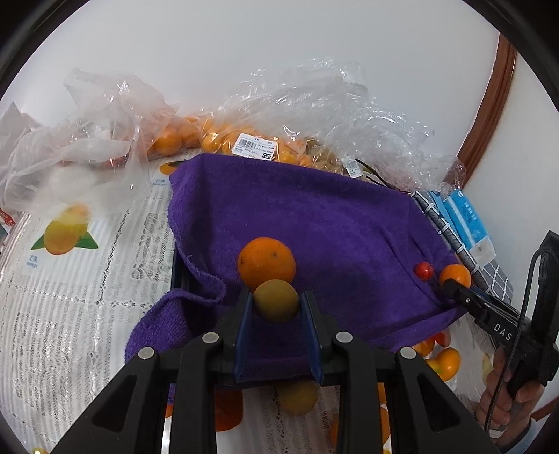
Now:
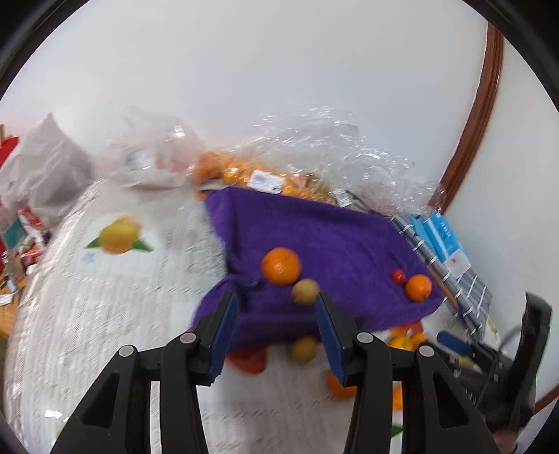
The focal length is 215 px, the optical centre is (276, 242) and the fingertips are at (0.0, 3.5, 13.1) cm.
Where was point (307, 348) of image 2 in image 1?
[304, 400]
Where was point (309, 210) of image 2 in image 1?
[310, 182]
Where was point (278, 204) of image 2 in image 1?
[268, 173]
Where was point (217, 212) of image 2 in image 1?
[180, 188]
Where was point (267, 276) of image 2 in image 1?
[244, 280]
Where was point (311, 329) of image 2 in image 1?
[305, 369]
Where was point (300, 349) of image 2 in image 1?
[293, 401]
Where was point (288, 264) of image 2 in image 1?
[276, 261]
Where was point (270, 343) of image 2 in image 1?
[245, 388]
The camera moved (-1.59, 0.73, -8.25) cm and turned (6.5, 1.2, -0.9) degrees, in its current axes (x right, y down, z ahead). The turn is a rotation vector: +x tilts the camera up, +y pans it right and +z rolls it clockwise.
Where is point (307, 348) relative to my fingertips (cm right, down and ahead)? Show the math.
In image 1: (304, 400)
Lens distortion: too large to triangulate
Estimated depth ≈ 17.0 cm
Right of the camera ≈ 2.8 cm
Down from the camera ≈ 9.3 cm
Offset = (right, down, depth) - fingertips = (2.8, 9.3, 17.0) - (0.0, 3.5, 13.1) = (2.8, 5.8, 3.9) cm
If I closed now, would that point be between the fingertips? no
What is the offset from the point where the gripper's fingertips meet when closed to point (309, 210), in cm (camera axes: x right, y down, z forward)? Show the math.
In image 1: (310, 182)
Lens distortion: small
With the camera's turn undone = (310, 182) rotated by (-6.5, -1.2, 0.9) degrees = (305, 208)
Shift in x = 305 - 309 = -4 px, too small to triangulate
Estimated depth ≈ 34.2 cm
Right of the camera = (x - centre x) · depth / focal length = (309 - 276) · 34.2 / 215 = 5.2 cm
Down from the camera = (y - centre y) · depth / focal length = (210 - 242) · 34.2 / 215 = -5.1 cm
Offset = (right, down, depth) - fingertips = (5.2, -5.1, 34.2) - (0.0, 3.5, 13.1) = (5.2, -8.6, 21.1) cm
If I closed now, would that point be between the fingertips? no
